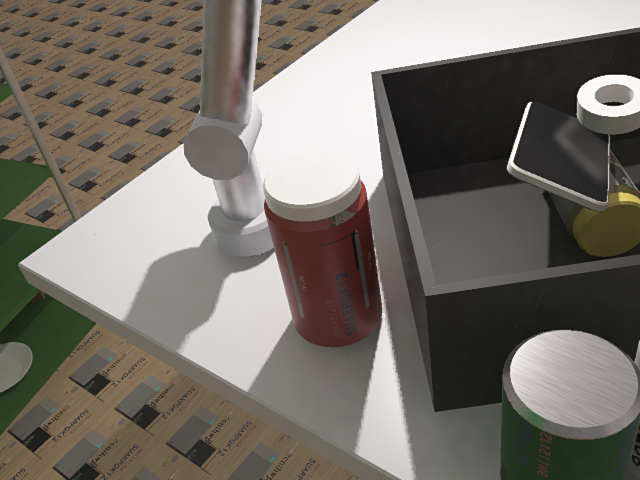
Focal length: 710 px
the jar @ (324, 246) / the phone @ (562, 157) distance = 204 mm
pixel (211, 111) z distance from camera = 585 mm
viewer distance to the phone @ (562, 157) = 546 mm
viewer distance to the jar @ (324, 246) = 495 mm
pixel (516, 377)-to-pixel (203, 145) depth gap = 207 mm
